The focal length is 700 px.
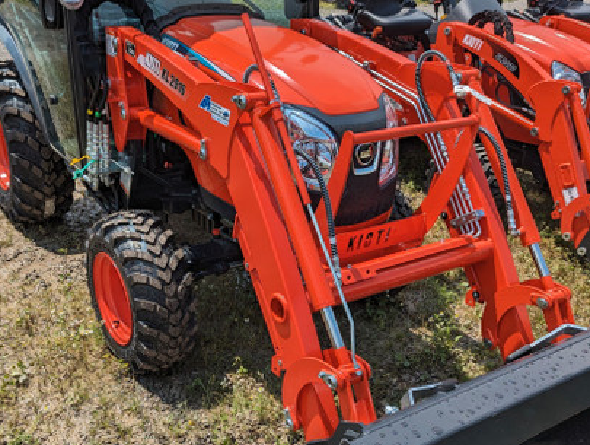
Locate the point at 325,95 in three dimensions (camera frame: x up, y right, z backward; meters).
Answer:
(0.52, 0.12, -2.93)

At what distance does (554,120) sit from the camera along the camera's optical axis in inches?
185

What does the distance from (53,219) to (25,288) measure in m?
0.78

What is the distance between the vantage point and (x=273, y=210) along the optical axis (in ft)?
8.60

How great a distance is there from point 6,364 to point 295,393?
5.34 ft

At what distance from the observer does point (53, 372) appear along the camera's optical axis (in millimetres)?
3251

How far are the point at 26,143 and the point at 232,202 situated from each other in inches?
69.3

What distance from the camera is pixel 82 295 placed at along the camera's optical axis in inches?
154

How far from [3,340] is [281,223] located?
70.4 inches

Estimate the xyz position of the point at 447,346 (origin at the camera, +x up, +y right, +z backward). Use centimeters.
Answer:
(-65, 79, -371)

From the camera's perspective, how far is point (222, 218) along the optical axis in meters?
3.32

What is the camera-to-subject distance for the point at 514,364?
90.2 inches

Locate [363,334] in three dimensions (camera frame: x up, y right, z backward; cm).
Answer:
(-61, 37, -381)

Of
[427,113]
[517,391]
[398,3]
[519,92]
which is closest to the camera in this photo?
[517,391]

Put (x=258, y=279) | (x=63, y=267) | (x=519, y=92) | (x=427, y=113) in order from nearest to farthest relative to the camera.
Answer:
(x=258, y=279) < (x=427, y=113) < (x=63, y=267) < (x=519, y=92)

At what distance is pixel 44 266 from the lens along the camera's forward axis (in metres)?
4.20

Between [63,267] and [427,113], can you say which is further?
[63,267]

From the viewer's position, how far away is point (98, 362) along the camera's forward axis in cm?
334

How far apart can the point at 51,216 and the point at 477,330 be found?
2.73 m

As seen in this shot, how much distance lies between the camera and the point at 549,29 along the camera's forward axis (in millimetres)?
5880

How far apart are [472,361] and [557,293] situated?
3.10 ft

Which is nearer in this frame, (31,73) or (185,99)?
(185,99)

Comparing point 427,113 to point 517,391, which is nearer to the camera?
point 517,391
